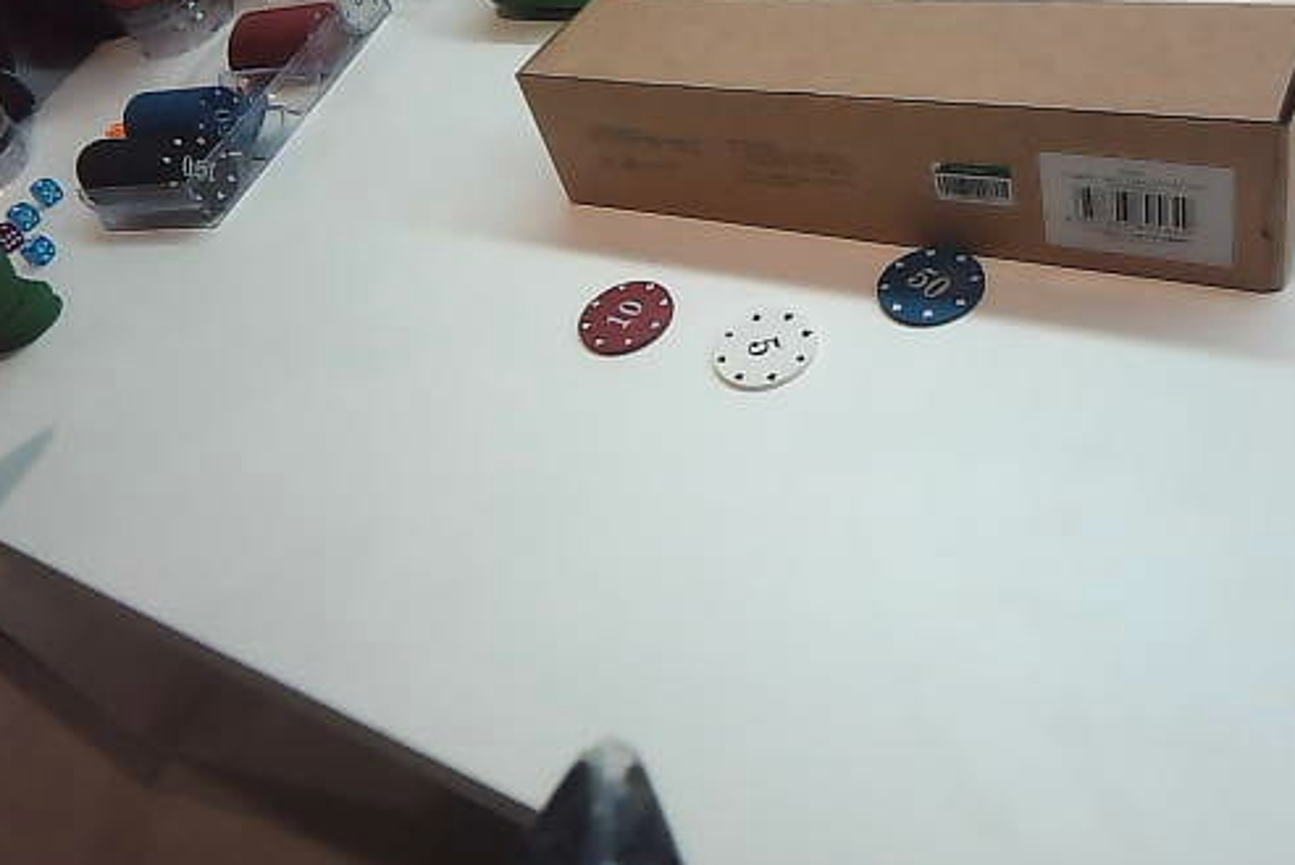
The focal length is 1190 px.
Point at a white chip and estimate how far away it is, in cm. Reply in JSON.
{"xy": [770, 345], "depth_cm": 42.9}
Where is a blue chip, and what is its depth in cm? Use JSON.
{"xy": [928, 285], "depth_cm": 43.0}
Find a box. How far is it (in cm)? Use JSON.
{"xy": [1099, 135], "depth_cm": 37.6}
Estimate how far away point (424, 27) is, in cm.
69.8
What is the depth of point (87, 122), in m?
0.727
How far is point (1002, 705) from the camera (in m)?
0.313
